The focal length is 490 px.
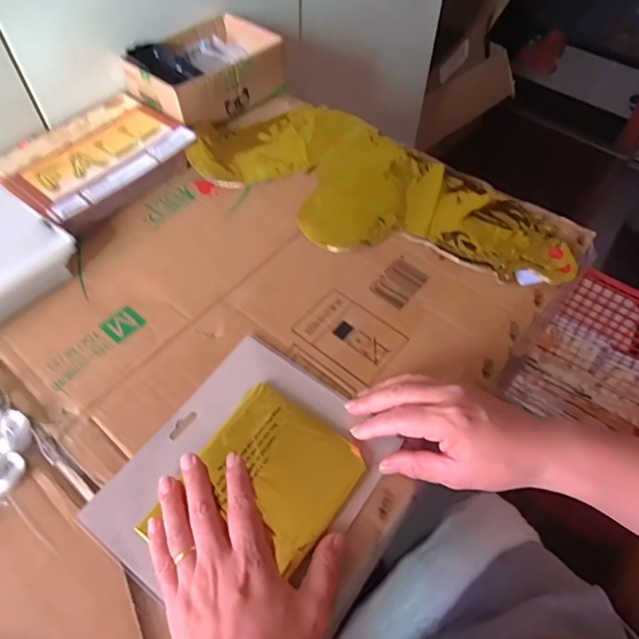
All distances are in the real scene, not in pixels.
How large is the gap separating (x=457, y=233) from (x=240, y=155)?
0.286m

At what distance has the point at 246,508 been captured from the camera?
335mm

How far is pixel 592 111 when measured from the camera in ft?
7.372

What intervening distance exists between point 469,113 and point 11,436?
6.196 feet

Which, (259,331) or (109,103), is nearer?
(259,331)

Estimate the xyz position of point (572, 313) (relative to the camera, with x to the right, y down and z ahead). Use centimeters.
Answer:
(48.6, -1.3, 95.1)

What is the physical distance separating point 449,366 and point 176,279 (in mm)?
280

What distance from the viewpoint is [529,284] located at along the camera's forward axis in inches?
19.69

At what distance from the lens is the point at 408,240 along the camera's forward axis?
1.720 ft

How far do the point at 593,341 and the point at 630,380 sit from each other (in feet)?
0.297

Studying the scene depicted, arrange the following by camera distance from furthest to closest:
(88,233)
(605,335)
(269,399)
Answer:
(605,335) → (88,233) → (269,399)

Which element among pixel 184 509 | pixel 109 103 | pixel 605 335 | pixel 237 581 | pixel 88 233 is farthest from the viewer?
pixel 605 335

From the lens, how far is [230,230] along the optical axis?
534mm

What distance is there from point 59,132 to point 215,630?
59.1 centimetres

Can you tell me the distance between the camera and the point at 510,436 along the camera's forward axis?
1.112ft

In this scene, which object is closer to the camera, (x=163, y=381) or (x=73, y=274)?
(x=163, y=381)

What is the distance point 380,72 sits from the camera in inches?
52.04

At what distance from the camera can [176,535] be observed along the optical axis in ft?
1.093

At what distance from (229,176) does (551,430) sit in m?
0.439

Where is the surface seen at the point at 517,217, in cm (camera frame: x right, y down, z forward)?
(22.1, -11.4, 54.8)

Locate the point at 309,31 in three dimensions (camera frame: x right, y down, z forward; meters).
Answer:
(-0.026, -0.734, 1.222)

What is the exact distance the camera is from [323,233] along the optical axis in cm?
53.0

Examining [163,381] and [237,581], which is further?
[163,381]
